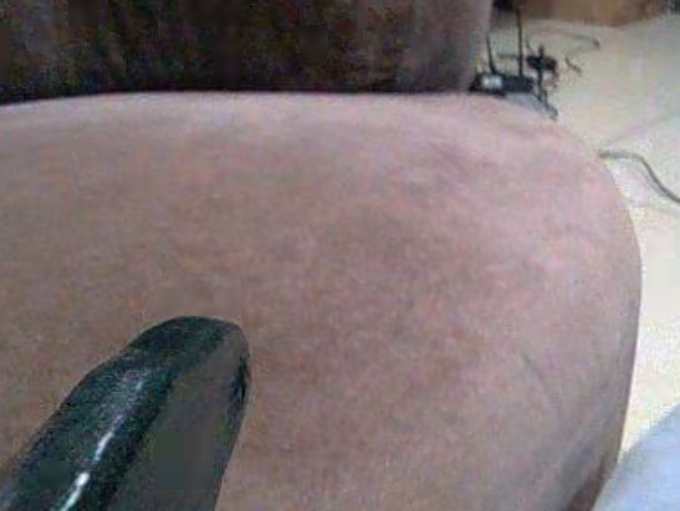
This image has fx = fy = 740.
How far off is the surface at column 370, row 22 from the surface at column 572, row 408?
364 millimetres
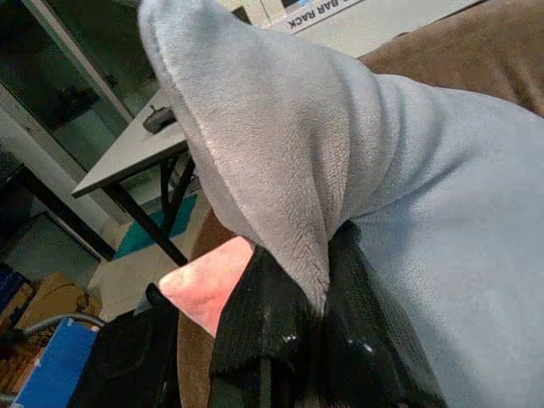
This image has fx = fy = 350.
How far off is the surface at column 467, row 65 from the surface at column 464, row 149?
429 millimetres
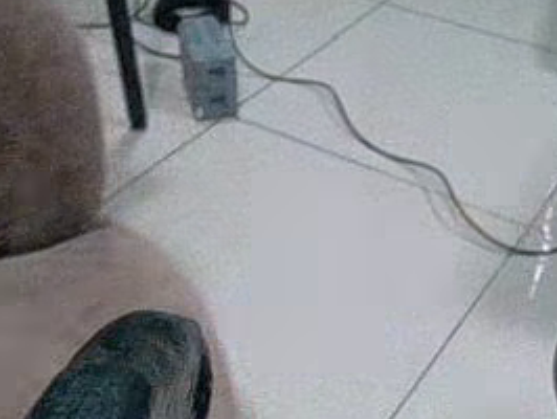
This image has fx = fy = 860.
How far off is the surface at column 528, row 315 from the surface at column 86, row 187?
652 millimetres
